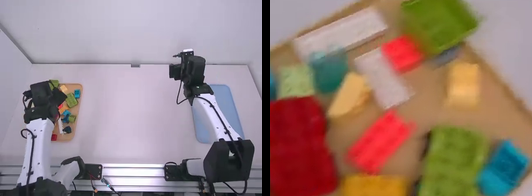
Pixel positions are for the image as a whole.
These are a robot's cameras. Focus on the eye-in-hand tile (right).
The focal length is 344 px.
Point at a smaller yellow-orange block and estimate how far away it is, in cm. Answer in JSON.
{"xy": [372, 194], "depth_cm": 31.0}
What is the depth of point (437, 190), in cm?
31.8
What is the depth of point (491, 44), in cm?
42.0
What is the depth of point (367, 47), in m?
0.377
